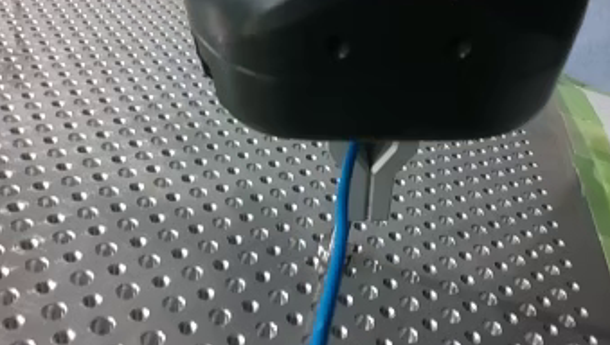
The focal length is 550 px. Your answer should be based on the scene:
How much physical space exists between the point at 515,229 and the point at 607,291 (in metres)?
0.060

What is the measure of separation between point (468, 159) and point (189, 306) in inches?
9.78

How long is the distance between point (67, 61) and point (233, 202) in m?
0.192

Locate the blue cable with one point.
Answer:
[330, 295]

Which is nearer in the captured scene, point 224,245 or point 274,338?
point 274,338

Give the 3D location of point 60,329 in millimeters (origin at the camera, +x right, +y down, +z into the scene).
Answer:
(-92, 59, 209)

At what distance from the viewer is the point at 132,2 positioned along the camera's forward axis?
1.776 feet

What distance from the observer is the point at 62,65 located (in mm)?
399

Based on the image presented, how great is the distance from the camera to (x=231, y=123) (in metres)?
0.376

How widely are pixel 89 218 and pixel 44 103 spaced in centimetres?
11.5

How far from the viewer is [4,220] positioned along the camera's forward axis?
0.253 m

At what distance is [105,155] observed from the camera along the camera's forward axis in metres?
0.313

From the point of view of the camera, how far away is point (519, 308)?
10.63 inches

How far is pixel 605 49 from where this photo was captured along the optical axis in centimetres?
70.3

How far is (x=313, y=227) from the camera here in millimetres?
292

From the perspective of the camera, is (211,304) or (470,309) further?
(470,309)

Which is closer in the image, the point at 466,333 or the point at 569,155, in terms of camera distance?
the point at 466,333

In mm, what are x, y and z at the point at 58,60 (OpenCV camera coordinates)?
(-176, -80, 402)
